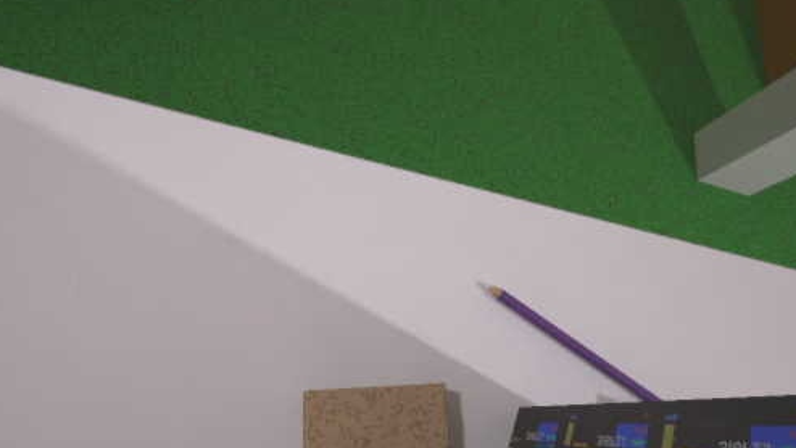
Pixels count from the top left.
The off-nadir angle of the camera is 26°.
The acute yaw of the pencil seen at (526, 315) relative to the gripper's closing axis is 31°.
